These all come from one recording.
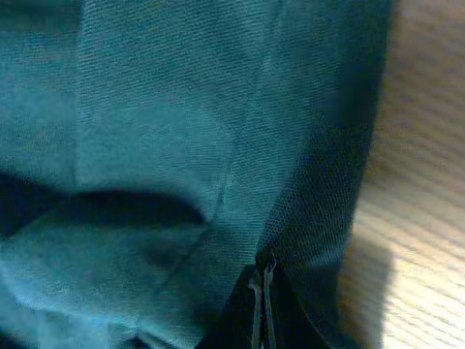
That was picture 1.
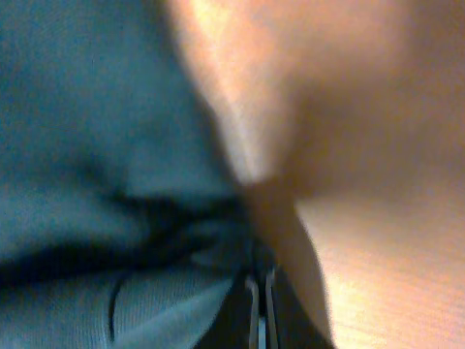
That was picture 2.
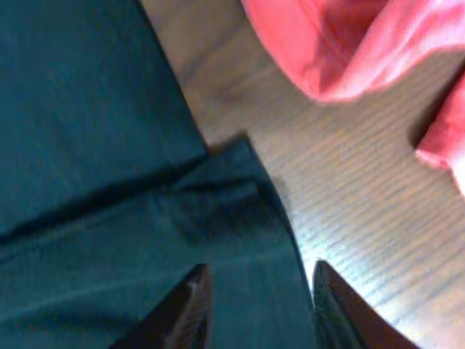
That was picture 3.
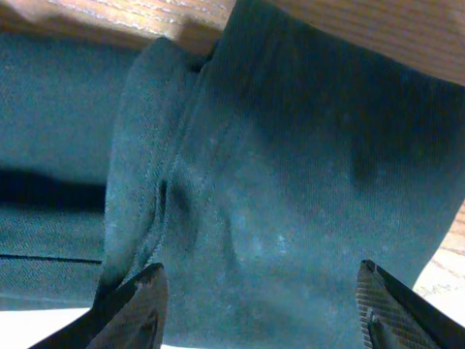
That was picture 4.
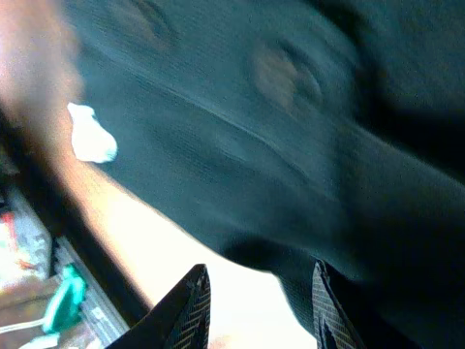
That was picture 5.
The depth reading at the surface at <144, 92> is 17.5 cm.
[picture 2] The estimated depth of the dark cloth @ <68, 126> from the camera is 12.5 cm.
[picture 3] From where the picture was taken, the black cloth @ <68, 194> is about 16.6 cm away.
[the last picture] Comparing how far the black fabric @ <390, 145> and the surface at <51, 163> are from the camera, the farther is the surface at <51, 163>.
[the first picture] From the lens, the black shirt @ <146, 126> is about 10.9 cm away.
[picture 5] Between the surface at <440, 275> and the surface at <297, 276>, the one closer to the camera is the surface at <440, 275>.
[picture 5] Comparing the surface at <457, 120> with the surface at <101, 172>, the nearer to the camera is the surface at <457, 120>.
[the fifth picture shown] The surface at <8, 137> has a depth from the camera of 33.9 cm.
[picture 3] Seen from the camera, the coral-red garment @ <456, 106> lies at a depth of 14.5 cm.
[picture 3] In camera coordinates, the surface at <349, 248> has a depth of 17.0 cm.
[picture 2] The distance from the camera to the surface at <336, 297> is 12.5 cm.
